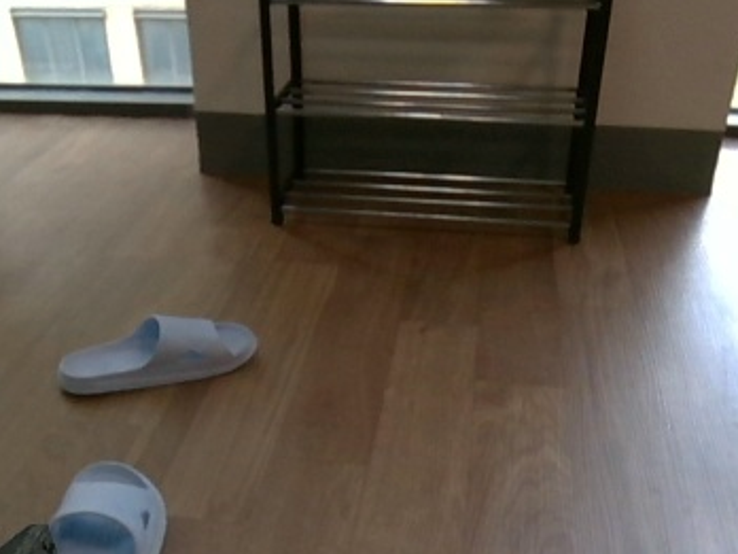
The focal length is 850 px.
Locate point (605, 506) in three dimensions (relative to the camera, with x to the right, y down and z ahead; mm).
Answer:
(234, 227, 825)

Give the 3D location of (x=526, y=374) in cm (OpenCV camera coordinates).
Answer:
(19.2, 12.0, 103.0)

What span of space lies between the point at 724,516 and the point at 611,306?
0.416 meters

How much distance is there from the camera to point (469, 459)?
0.889 metres

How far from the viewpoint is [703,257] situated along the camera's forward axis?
1320mm

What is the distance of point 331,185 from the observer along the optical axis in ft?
5.015

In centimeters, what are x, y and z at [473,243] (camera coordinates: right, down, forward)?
(16.6, -5.2, 136.7)

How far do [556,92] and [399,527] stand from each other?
86.7cm

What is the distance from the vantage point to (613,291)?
1222 mm

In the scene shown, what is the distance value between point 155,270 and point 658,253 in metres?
0.770

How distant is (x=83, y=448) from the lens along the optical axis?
35.10 inches

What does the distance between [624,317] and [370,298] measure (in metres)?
0.348

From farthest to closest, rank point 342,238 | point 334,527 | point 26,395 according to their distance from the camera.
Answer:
point 342,238
point 26,395
point 334,527

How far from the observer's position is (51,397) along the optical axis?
0.969m

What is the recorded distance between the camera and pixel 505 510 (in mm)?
820

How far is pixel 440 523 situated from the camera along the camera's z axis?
31.63 inches

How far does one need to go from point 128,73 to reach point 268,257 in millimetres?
919

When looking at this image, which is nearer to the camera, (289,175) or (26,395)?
(26,395)

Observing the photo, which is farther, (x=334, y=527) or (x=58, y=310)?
(x=58, y=310)

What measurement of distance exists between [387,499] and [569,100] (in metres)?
0.838

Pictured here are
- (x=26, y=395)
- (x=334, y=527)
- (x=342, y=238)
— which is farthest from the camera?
(x=342, y=238)

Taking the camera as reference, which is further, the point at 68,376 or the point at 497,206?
the point at 497,206

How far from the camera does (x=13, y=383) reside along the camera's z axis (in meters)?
0.992
